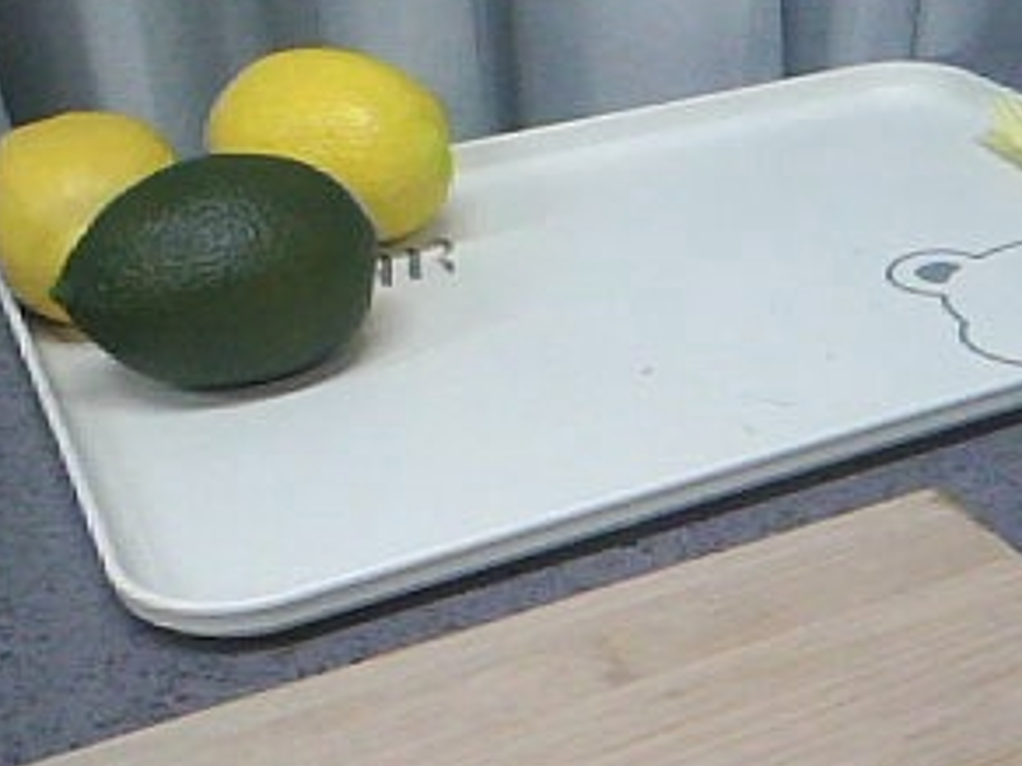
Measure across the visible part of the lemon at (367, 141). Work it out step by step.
Physical size ≈ 7.5 cm
Opposite edges: (241, 76), (449, 184)
Size in the image = √((449 − 241)² + (184 − 76)²) = 234 px
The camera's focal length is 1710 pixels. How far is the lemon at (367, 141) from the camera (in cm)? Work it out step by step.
Distance from the camera = focal length × physical size / size in the image = 1710 × 7.5 / 234 = 54.8 cm
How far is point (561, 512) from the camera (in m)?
0.410
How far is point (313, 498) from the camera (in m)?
0.442
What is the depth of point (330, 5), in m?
0.651
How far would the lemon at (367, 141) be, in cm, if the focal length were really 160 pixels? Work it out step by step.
Distance from the camera = focal length × physical size / size in the image = 160 × 7.5 / 234 = 5.1 cm
